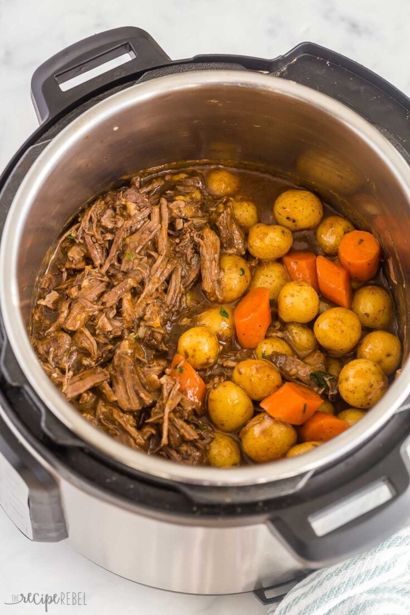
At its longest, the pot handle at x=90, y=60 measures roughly 8.3 centimetres.
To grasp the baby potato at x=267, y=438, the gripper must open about 2.9 centimetres.
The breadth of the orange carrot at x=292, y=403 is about 2.6 centimetres.
